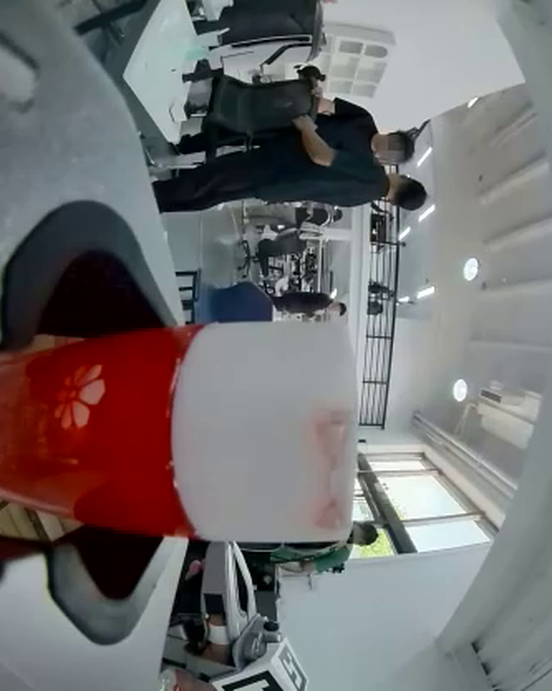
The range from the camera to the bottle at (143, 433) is 0.06 m.
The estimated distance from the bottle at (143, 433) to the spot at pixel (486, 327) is 7.34 m.
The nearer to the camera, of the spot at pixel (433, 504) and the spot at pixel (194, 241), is the spot at pixel (194, 241).
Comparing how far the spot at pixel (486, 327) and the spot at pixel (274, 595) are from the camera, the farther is the spot at pixel (486, 327).
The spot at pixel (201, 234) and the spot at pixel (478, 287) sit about 6.82 m from each other.
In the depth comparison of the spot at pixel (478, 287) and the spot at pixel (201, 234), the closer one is the spot at pixel (201, 234).
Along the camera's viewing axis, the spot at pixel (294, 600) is 1.64 m out.
